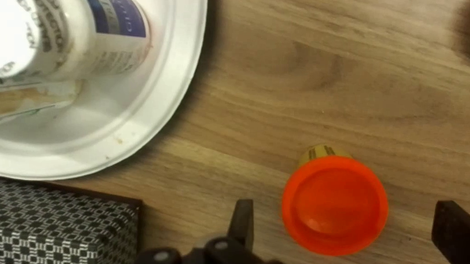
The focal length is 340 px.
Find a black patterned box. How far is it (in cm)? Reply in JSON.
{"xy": [54, 232], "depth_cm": 17.3}
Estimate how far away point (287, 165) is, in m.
0.21
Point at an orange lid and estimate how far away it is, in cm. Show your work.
Location: (334, 206)
Edge pixels: (287, 181), (382, 231)
Apparent size = sqrt((382 - 287)**2 + (231 - 181)**2) = 107 px
True size ~ 5.2 cm
Distance = focal length * true size / apparent size = 340 * 5.2 / 107 = 16.5 cm
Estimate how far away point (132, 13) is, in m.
0.17
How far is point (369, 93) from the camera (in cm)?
19.7
